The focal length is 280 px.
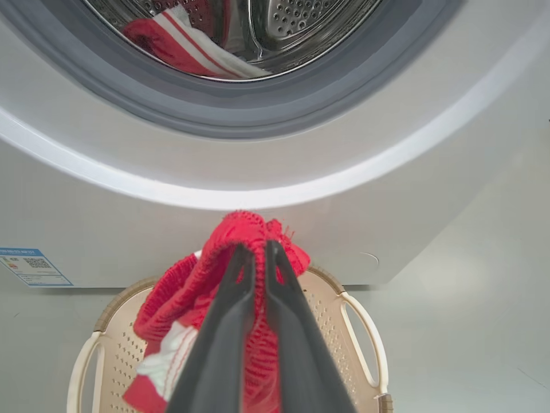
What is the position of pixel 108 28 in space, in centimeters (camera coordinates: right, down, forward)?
(-13.2, -14.1, 21.1)

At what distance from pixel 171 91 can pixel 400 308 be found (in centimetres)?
45.9

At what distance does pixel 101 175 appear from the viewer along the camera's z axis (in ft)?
0.786

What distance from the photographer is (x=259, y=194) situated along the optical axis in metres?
0.282

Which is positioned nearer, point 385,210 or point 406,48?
point 406,48

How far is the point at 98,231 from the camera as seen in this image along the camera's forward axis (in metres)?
0.293

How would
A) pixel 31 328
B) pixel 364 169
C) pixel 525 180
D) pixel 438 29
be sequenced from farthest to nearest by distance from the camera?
1. pixel 525 180
2. pixel 31 328
3. pixel 364 169
4. pixel 438 29

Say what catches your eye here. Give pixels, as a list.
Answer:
- drum [298, 23]

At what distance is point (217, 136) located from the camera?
0.237 metres

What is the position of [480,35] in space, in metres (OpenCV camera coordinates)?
(0.140, -0.116, 0.189)

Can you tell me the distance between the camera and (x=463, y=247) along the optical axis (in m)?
0.589

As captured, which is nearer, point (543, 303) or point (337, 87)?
point (337, 87)

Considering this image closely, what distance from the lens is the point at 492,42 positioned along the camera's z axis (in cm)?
19.2

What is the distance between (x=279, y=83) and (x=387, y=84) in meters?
0.083

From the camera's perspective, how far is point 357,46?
20.7 centimetres

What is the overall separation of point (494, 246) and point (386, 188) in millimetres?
493

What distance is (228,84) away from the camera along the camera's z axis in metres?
0.237

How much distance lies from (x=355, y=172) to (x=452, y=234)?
0.457 m
